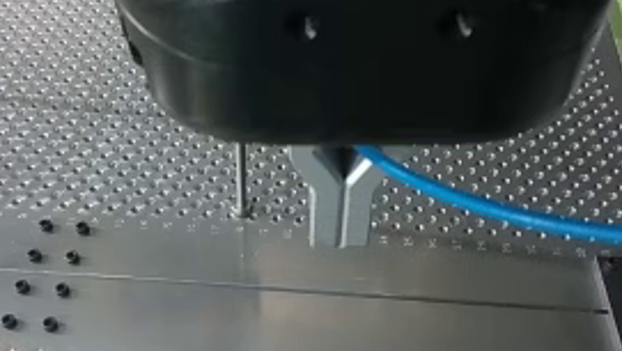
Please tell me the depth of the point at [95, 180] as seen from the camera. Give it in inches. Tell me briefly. Maybe 23.8 in.
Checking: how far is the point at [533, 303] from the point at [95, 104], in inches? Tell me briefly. Approximately 17.1 in.
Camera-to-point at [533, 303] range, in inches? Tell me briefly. 21.6 in, roughly.
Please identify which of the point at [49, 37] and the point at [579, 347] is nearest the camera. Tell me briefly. the point at [579, 347]
